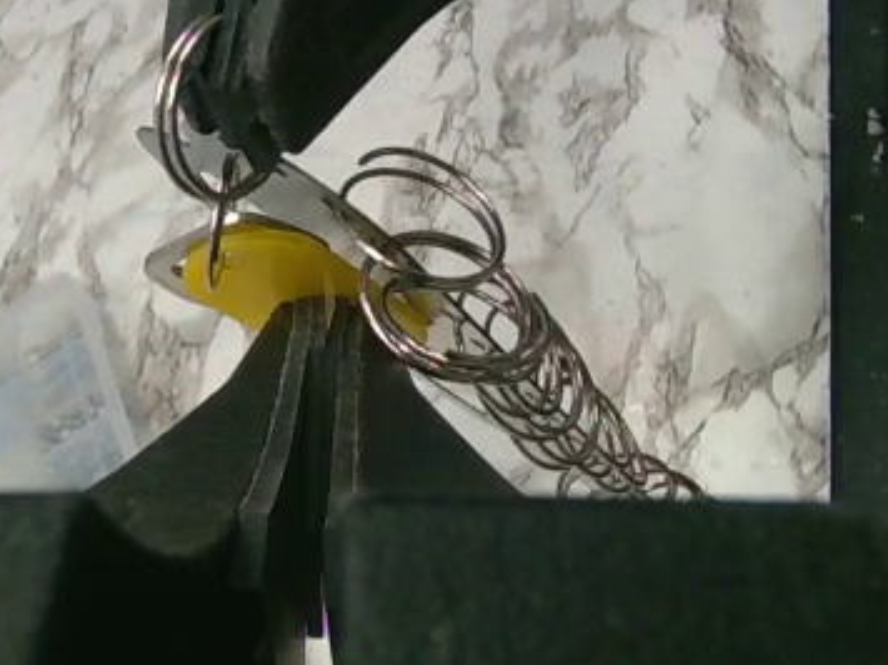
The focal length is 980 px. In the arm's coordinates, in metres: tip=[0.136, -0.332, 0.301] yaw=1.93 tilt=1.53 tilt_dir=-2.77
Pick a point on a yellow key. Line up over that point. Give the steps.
Yellow key: pixel (241, 273)
Spot straight below the gripper: (334, 328)
Error right in the picture ~ -0.004 m
Error up in the picture ~ -0.002 m
Picture right, in the arm's axes = (cos(yaw), sin(yaw)) = (cos(1.93), sin(1.93)) = (-0.352, 0.936)
Picture up, in the arm's axes = (-sin(yaw), cos(yaw)) = (-0.936, -0.352)
Move = error right * picture right + error up * picture up = -0.004 * (-0.352, 0.936) + (-0.002) * (-0.936, -0.352) = (0.003, -0.003) m
New position = tip + move = (0.136, -0.332) + (0.003, -0.003) = (0.139, -0.335) m
Distance to move = sqrt(0.003**2 + (-0.003)**2) = 0.004 m
Already lined up (within 0.02 m)? 0.004 < 0.02, so yes
